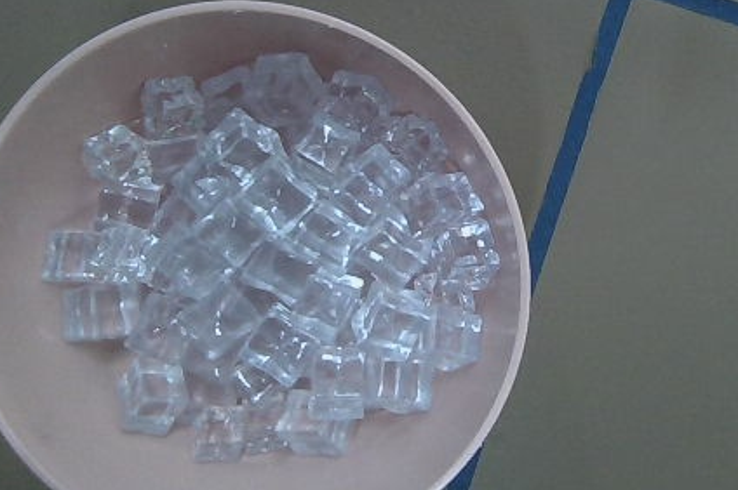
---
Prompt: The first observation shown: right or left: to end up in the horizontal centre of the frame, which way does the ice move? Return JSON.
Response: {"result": "right"}

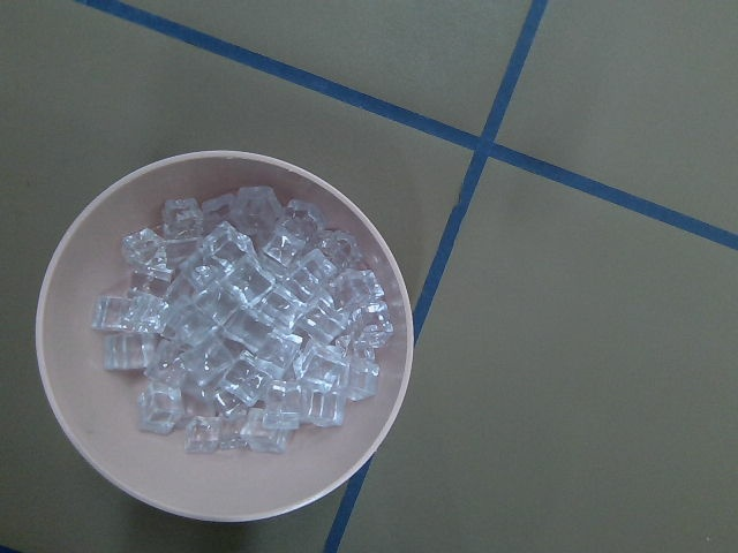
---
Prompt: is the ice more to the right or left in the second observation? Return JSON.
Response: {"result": "left"}

